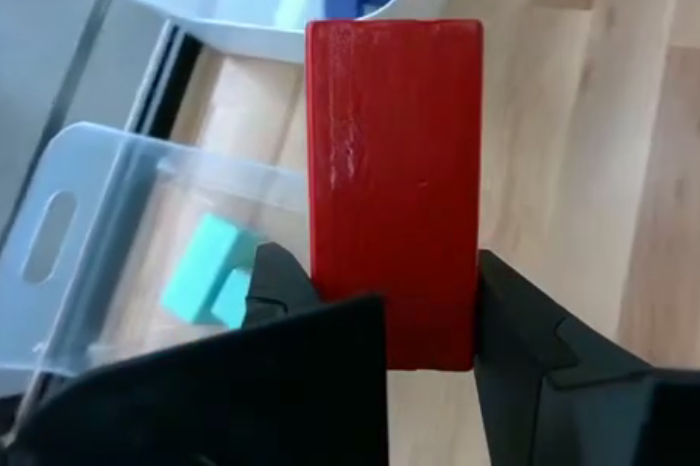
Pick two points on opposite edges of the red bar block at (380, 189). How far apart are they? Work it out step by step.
True span ≈ 2.9 cm
Edges: (307, 188), (477, 192)
Span in the image = √((477 − 307)² + (192 − 188)²) = 170 px
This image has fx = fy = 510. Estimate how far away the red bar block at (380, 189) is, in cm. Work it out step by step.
Depth = focal length × true span ÷ span in the image = 510 × 2.9 ÷ 170 = 8.7 cm
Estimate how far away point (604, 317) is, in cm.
26.0
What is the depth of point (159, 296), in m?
0.336
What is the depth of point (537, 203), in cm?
28.4
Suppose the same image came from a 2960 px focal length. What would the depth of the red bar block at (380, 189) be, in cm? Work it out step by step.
Depth = focal length × true span ÷ span in the image = 2960 × 2.9 ÷ 170 = 50.5 cm
